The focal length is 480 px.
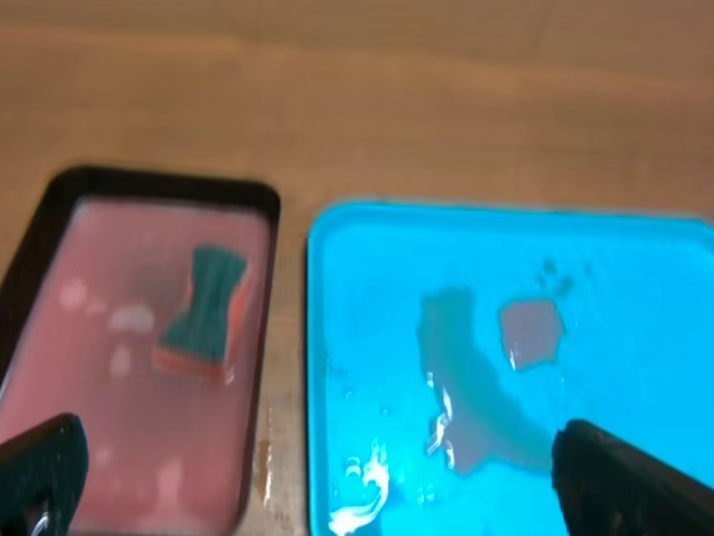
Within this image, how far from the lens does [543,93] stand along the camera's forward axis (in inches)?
23.47

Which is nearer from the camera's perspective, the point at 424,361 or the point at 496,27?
the point at 424,361

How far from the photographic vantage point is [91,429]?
305 millimetres

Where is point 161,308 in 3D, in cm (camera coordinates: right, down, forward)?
(-15.1, 3.2, 36.1)

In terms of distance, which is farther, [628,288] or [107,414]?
[628,288]

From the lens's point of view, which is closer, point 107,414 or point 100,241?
point 107,414

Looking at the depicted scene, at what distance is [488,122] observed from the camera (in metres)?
0.55

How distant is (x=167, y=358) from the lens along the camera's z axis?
328 mm

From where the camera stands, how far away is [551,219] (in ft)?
1.52

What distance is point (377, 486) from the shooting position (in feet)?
1.04

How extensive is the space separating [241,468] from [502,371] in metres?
0.20

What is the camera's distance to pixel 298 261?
0.41m

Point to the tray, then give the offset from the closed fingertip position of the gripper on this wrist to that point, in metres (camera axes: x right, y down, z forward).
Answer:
(679, 343), offset (0.276, 0.029, 0.326)

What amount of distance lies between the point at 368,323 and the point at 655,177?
1.225ft

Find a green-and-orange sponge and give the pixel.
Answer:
(204, 310)

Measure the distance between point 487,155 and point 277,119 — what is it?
0.731ft

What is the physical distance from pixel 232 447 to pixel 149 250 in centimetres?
17.6

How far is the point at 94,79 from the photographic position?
49.3cm

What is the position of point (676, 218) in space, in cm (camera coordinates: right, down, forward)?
(32.0, -5.0, 50.7)
